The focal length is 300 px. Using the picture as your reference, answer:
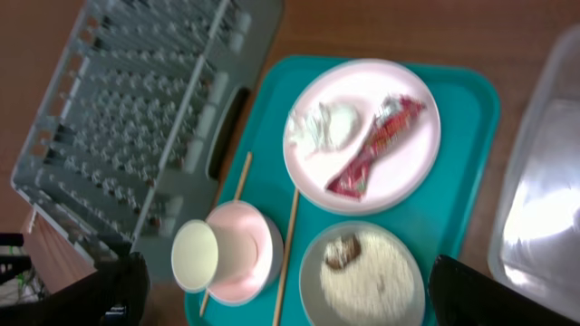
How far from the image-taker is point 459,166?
298mm

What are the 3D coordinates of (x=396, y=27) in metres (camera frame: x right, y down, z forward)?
(0.139, -0.171, 0.372)

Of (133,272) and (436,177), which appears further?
(436,177)

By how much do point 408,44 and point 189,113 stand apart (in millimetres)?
294

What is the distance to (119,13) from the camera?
2.056 ft

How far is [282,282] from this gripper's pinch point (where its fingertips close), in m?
0.289

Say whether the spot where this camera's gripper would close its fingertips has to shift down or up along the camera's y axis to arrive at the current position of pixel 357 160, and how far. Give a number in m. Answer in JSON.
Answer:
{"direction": "up", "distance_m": 0.036}

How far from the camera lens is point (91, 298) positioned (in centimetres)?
6.9

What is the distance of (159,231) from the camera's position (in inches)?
15.72

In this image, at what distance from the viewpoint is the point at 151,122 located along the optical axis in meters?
0.555

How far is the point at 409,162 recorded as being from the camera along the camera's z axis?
12.39 inches

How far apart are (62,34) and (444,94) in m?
0.830

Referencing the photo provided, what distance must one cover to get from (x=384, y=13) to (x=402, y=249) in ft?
0.982

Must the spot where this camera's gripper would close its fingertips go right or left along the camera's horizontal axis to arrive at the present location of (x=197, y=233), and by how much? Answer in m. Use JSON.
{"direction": "left", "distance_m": 0.103}

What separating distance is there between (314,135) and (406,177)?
12.6cm

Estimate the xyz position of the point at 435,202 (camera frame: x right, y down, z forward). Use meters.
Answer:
(0.152, 0.042, 0.301)

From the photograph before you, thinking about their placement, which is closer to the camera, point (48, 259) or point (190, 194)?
point (190, 194)

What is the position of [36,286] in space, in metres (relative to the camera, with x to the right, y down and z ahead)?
(-0.563, 0.280, 0.654)

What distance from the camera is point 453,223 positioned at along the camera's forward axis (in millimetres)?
285

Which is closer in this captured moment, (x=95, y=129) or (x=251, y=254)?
(x=251, y=254)

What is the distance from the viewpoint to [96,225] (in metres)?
0.514

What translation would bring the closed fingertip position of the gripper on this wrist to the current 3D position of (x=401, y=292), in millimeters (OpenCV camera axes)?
(112, 92, 190)

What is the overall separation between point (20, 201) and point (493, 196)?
993 mm

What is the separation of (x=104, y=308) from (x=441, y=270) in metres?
0.095

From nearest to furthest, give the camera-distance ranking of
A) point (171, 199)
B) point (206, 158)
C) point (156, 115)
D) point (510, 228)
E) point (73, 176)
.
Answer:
point (510, 228)
point (171, 199)
point (206, 158)
point (156, 115)
point (73, 176)

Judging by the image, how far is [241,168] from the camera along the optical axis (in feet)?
1.434

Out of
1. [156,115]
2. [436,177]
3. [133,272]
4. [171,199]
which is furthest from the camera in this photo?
[156,115]
